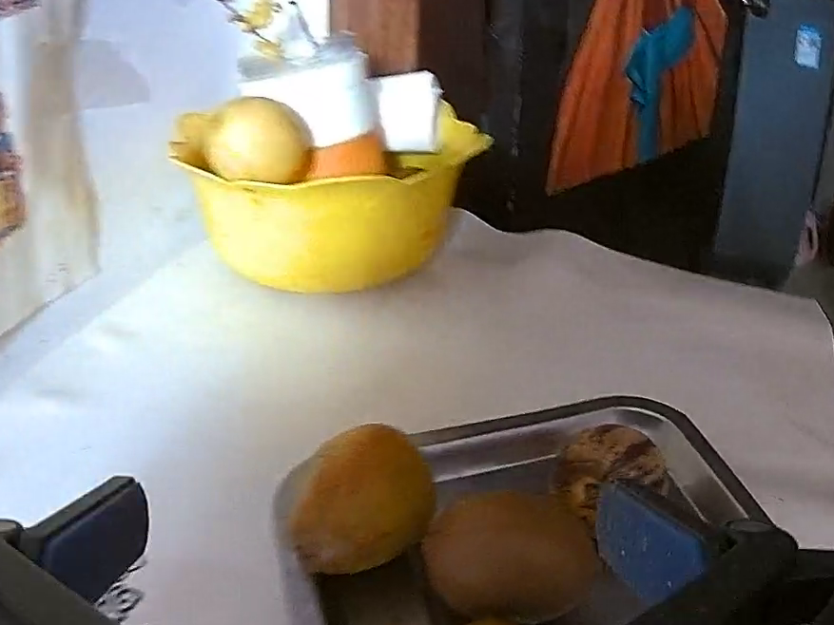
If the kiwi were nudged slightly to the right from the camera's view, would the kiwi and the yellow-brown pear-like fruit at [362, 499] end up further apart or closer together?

Further apart.

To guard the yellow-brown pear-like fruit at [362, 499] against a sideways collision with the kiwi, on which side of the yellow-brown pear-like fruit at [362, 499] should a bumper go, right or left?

Right.

